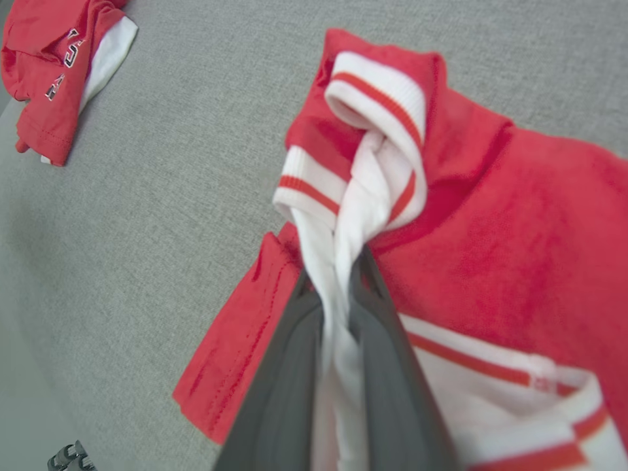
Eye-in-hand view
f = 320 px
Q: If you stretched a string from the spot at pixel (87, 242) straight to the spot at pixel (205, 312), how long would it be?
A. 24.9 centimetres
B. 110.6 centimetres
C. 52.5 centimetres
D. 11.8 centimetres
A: D
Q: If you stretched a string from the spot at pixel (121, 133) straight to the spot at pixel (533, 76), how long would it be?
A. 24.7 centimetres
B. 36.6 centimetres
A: A
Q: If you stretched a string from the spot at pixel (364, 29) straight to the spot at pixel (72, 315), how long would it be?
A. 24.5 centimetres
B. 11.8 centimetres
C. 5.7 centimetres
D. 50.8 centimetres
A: A
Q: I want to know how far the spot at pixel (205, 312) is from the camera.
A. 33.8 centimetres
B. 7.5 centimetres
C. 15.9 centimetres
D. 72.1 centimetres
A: C
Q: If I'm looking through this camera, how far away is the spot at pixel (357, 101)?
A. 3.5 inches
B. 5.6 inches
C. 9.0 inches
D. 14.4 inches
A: A
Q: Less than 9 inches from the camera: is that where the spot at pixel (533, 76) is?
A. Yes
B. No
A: A
